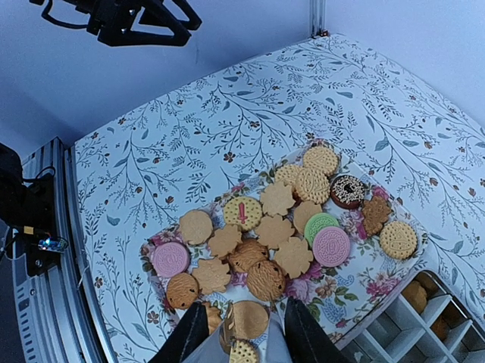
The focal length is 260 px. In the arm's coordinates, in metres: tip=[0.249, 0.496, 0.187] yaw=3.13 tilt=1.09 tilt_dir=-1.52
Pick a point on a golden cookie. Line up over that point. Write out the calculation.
Golden cookie: pixel (275, 230)
Going straight down, the gripper lands at: (267, 332)
Error right in the image ≈ 0.014 m
Error up in the image ≈ 0.109 m
Image right, in the arm's axes = (cos(yaw), sin(yaw)) = (cos(3.13), sin(3.13)) = (-1.000, 0.012)
Image up, in the arm's axes = (-sin(yaw), cos(yaw)) = (-0.012, -1.000)
Move = error right × image right + error up × image up = 0.014 × (-1.000, 0.012) + 0.109 × (-0.012, -1.000) = (-0.015, -0.109) m
Target = tip + move = (0.249, 0.496) + (-0.015, -0.109) = (0.234, 0.387) m
Distance to move = √((-0.015)² + (-0.109)²) = 0.110 m
Lined up before the move (within 0.02 m)? 0.110 ≥ 0.02, so no
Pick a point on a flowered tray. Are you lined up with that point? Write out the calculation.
Flowered tray: pixel (339, 295)
Going straight down, the gripper lands at: (267, 332)
Error right in the image ≈ 0.077 m
Error up in the image ≈ 0.033 m
Image right, in the arm's axes = (cos(yaw), sin(yaw)) = (cos(3.13), sin(3.13)) = (-1.000, 0.012)
Image up, in the arm's axes = (-sin(yaw), cos(yaw)) = (-0.012, -1.000)
Move = error right × image right + error up × image up = 0.077 × (-1.000, 0.012) + 0.033 × (-0.012, -1.000) = (-0.077, -0.032) m
Target = tip + move = (0.249, 0.496) + (-0.077, -0.032) = (0.172, 0.464) m
Distance to move = √((-0.077)² + (-0.032)²) = 0.083 m
Lined up (within 0.02 m)? 0.083 ≥ 0.02, so no
